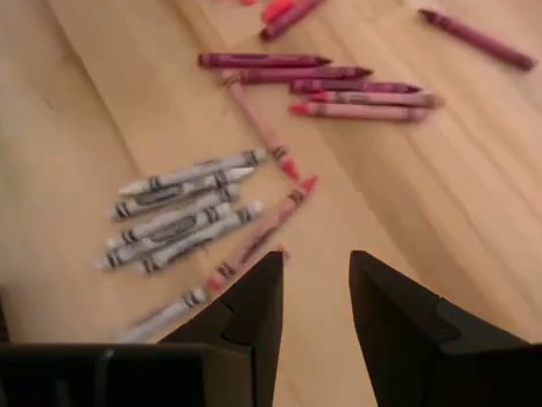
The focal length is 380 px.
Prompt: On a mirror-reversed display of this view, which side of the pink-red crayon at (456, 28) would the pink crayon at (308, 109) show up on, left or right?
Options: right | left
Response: right

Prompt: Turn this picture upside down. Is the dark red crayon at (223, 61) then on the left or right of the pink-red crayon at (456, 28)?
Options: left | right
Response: right

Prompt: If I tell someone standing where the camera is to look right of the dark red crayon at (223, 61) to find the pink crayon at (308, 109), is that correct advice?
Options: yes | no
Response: yes

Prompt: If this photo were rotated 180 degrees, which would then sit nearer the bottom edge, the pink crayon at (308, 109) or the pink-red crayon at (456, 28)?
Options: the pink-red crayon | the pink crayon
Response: the pink-red crayon

